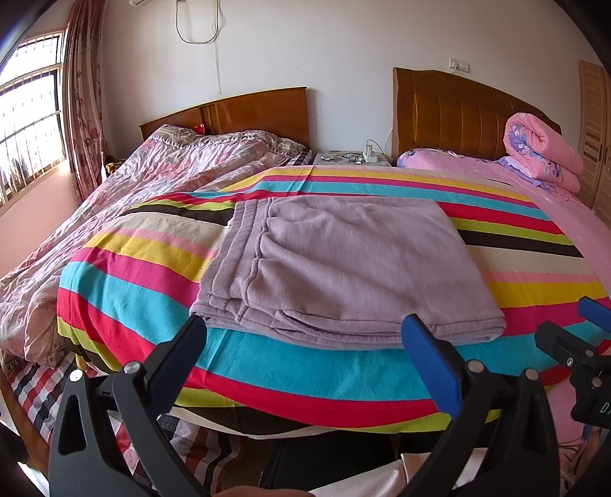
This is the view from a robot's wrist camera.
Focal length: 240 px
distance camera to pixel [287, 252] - 0.24 meters
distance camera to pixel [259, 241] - 0.26 meters
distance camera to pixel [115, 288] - 0.28 meters
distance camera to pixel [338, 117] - 1.47 meters
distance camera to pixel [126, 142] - 1.64 meters
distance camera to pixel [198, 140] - 1.44 meters
